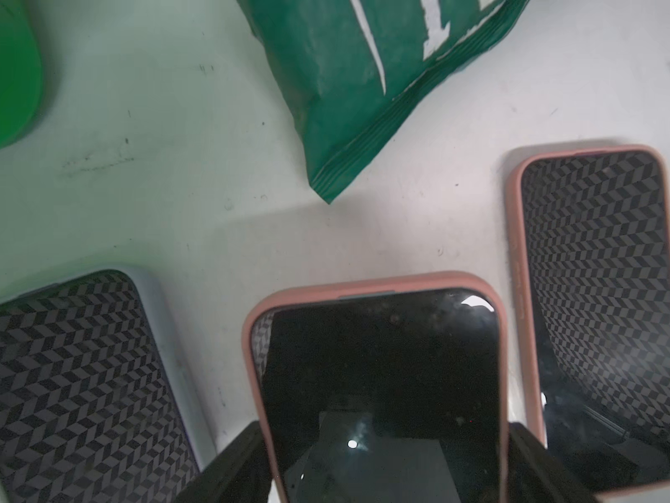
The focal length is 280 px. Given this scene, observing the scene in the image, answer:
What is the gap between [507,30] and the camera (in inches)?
4.22

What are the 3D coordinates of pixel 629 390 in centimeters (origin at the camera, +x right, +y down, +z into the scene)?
(13.5, 6.0, 11.5)

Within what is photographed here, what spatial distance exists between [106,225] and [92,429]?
7.6 cm

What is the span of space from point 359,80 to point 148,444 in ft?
0.492

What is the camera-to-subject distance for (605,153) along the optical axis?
0.119 m

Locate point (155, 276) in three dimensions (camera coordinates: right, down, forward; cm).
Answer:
(-7.7, 1.1, 13.0)

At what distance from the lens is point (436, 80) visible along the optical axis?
10.5 cm

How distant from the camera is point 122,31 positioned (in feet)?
0.442

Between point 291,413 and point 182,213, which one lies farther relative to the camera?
point 182,213

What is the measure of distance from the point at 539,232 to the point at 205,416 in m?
0.168

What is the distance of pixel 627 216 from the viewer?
0.117 metres

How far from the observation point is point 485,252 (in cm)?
12.7

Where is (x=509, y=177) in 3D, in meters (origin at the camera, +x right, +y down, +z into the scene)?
(0.083, -0.032, 0.126)

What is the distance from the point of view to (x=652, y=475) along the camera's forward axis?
112mm

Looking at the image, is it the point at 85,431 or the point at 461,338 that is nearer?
the point at 461,338

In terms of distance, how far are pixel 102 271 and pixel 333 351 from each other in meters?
0.108

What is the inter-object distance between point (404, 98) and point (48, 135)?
15.0 cm

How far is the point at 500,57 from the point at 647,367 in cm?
15.2

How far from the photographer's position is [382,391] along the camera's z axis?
0.249ft

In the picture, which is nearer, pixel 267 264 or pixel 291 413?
pixel 291 413

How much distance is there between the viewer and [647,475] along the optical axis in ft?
0.369
